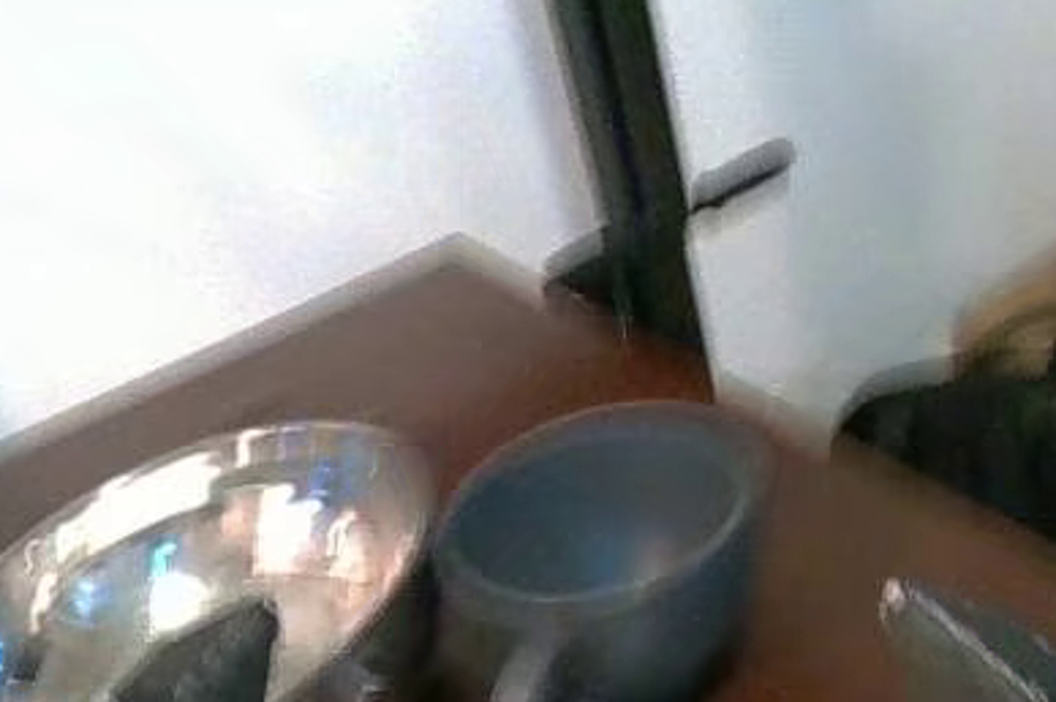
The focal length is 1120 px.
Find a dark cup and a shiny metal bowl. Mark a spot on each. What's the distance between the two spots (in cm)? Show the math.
Dark cup: at (594, 556), depth ≈ 33.9 cm
Shiny metal bowl: at (303, 515), depth ≈ 36.9 cm
Difference across the image ≈ 9.4 cm
Depth difference = 36.9 - 33.9 = 3.0 cm
Straight-line distance = √(difference across the image² + depth difference²) = √(9.4² + 3.0²) = 9.9 cm
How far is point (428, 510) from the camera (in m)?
0.33
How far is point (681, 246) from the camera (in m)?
0.92
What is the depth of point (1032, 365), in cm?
97.9
